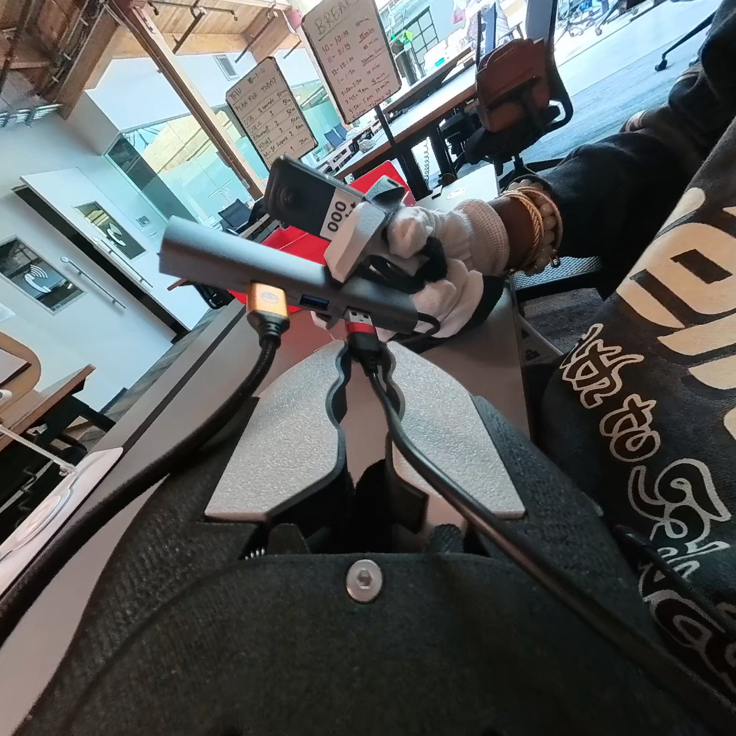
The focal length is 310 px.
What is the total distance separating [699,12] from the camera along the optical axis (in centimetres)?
262.2

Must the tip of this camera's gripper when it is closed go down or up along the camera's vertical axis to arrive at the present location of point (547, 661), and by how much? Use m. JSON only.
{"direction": "down", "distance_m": 0.049}

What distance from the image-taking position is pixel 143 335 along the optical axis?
4.430 metres

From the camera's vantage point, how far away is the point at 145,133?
451.9 centimetres

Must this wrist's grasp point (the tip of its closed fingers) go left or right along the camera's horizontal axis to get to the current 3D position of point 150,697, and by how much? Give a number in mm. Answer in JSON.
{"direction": "left", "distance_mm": 27}

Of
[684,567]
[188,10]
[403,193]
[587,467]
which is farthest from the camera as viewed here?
[188,10]

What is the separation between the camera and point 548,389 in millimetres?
190

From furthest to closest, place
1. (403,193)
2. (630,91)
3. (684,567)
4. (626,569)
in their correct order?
1. (630,91)
2. (403,193)
3. (684,567)
4. (626,569)

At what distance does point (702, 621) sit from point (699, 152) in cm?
29.2

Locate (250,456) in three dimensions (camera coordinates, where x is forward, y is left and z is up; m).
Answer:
(0.075, 0.029, -0.022)

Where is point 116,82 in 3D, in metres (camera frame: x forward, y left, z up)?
(4.239, 3.455, 3.923)

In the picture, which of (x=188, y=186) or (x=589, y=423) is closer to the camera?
(x=589, y=423)

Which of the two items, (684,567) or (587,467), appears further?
(587,467)

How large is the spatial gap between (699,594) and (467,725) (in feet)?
0.377

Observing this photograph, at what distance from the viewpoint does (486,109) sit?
62.80 inches

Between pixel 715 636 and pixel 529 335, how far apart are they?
65.2 centimetres

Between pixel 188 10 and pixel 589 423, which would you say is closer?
pixel 589 423

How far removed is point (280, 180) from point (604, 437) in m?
0.271

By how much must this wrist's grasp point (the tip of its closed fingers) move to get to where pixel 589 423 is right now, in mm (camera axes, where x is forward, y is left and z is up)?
(26, -123, -40)

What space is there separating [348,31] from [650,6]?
4.838 metres

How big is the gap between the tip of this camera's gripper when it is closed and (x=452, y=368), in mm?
114

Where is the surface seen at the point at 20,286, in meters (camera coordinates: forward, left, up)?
(3.492, 3.925, 0.917)

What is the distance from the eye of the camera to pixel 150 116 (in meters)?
4.557

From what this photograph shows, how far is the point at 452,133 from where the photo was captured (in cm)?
244.3

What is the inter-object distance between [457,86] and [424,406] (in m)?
2.133

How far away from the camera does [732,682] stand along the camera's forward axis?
92mm

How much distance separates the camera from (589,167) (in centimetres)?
25.3
